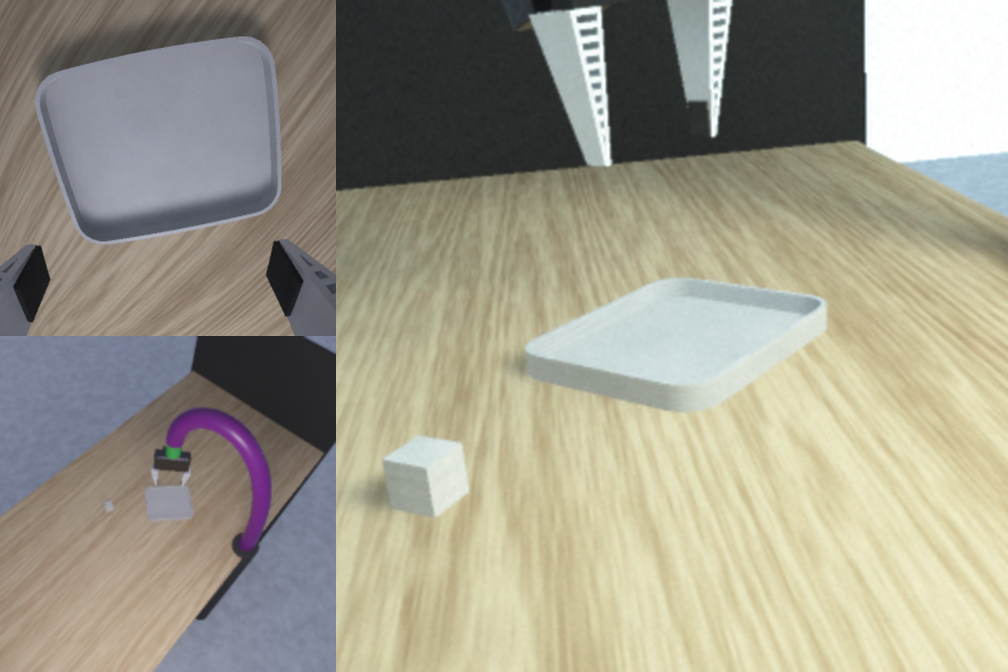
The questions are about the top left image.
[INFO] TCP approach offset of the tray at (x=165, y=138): 11.9 centimetres
